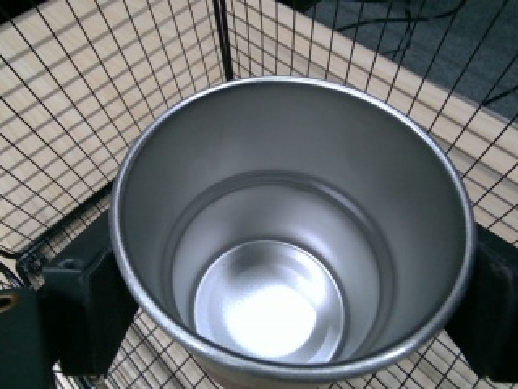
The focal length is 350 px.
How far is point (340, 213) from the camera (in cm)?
11.0
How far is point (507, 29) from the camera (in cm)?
134.1
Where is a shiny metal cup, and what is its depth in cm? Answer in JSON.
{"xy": [293, 237], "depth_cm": 12.8}
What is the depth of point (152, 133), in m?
0.08
